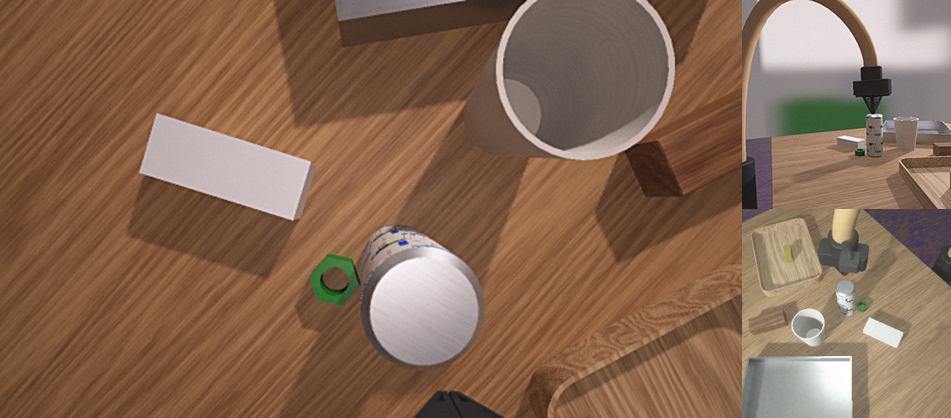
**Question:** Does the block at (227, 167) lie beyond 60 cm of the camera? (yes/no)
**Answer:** no

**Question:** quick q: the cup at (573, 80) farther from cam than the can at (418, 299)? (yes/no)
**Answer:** yes

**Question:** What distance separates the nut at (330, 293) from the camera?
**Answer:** 28.0 cm

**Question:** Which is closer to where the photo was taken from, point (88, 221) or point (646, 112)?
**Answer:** point (646, 112)

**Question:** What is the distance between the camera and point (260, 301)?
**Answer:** 29.2 cm

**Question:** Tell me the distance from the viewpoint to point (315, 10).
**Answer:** 28.5 cm

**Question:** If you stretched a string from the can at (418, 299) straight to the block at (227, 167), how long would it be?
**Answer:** 16.6 cm

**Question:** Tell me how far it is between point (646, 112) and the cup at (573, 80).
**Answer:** 6.7 cm

